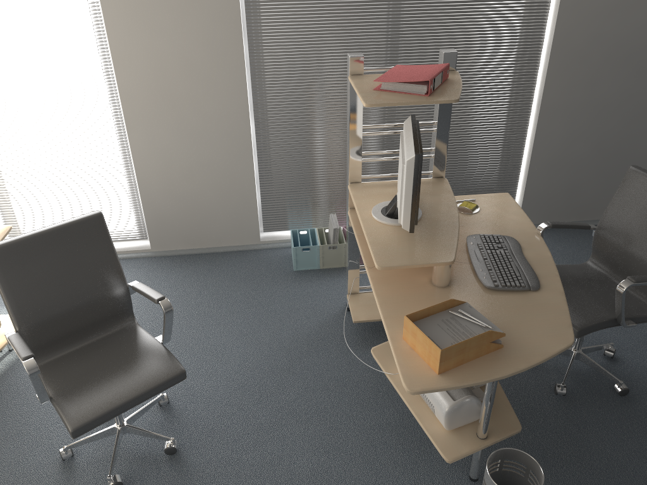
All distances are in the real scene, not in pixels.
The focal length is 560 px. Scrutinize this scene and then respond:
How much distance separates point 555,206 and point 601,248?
1.44 m

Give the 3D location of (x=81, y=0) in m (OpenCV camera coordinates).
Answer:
(-1.47, -1.46, 3.39)

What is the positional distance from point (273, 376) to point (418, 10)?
94.8 inches

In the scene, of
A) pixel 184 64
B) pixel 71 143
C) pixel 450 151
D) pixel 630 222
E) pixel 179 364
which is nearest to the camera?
pixel 179 364

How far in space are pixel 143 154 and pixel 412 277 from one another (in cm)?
213

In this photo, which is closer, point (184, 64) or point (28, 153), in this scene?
point (184, 64)

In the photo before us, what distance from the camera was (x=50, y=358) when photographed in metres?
2.46

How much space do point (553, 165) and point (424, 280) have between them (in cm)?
215

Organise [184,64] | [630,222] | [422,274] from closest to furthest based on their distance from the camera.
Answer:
[422,274] < [630,222] < [184,64]

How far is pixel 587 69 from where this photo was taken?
378 centimetres

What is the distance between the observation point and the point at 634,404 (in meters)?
2.84

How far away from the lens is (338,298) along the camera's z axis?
3647 mm

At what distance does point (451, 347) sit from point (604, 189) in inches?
117

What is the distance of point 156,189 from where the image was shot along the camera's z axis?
3876 mm

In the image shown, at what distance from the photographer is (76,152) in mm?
3746

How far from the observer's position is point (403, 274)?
2579 mm

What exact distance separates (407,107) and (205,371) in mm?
2184

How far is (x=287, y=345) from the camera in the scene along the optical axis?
326 cm

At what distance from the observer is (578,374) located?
3.02 meters

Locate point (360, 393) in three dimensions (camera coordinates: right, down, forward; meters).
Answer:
(0.19, 0.79, 2.94)

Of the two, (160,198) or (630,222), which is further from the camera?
(160,198)

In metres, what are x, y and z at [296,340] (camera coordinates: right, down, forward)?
(-0.16, 0.58, 3.30)

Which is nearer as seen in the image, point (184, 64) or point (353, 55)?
point (353, 55)
